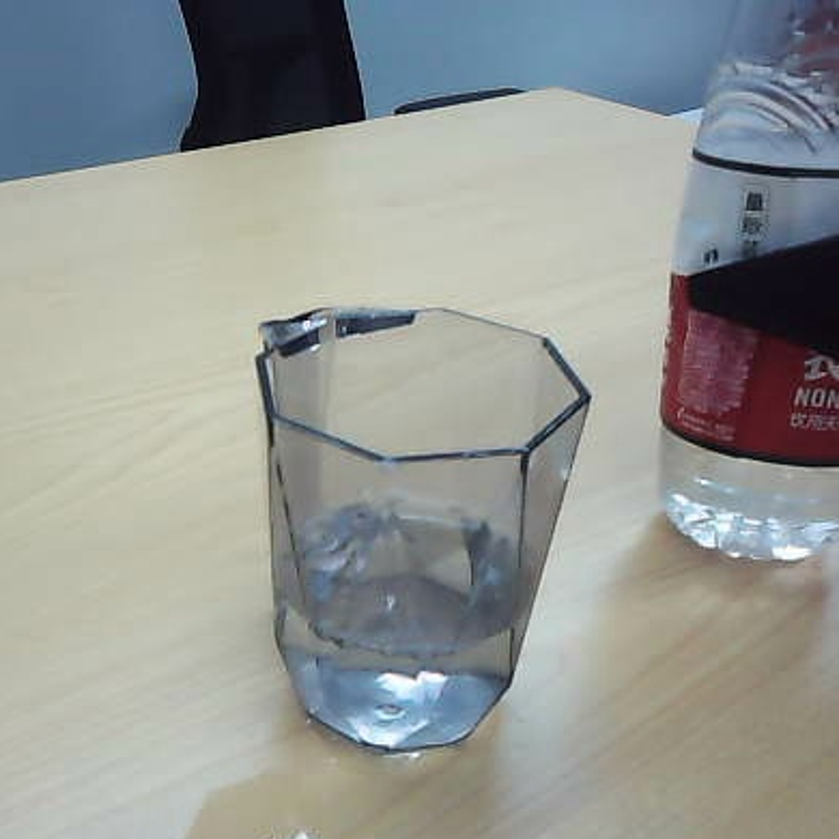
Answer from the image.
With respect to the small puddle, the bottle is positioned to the right in the frame.
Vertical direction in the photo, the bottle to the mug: down.
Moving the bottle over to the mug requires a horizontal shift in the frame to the left.
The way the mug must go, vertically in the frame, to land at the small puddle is down.
